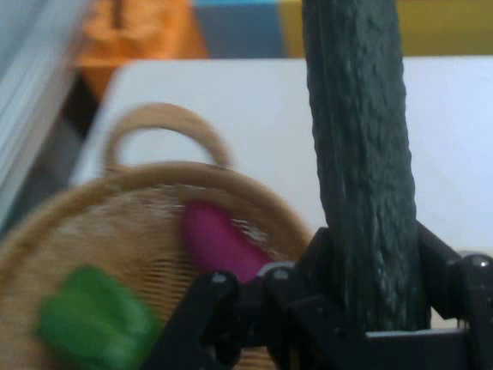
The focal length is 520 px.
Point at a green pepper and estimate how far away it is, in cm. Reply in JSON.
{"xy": [94, 318], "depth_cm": 35.0}
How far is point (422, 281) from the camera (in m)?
0.153
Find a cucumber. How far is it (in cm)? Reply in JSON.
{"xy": [360, 130], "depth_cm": 15.0}
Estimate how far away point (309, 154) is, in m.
0.528
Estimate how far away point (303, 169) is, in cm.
51.8
